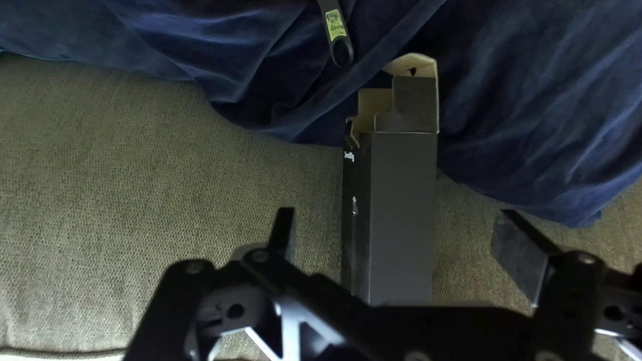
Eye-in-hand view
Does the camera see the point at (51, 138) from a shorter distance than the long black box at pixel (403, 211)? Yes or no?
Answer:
no
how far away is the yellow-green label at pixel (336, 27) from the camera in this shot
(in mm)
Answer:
around 369 millimetres
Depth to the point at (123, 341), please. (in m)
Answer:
around 0.393 metres
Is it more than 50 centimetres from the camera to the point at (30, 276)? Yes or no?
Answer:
no
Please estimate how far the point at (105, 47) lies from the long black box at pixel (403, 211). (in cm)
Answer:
around 37.2 centimetres
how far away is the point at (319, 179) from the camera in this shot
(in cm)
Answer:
around 44.9 centimetres
